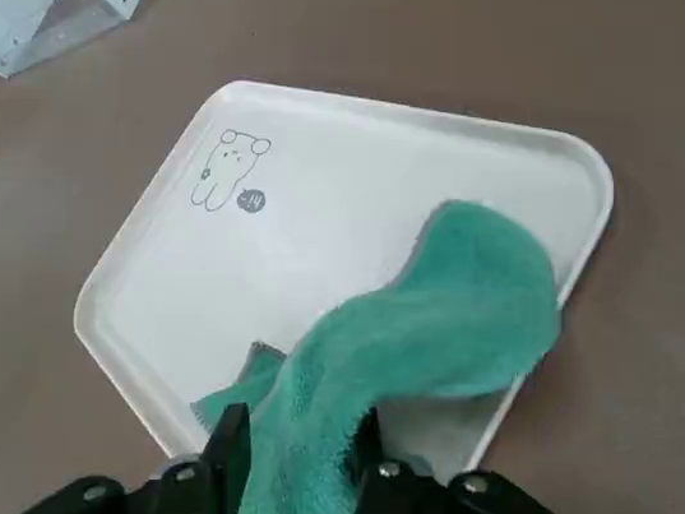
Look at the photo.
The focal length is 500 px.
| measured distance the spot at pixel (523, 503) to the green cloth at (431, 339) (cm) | 7 |
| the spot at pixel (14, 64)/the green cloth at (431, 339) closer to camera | green cloth at (431, 339) |
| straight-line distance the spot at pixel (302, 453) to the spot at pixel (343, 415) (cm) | 2 |
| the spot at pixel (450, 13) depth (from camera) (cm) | 30 |
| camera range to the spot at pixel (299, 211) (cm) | 29 |
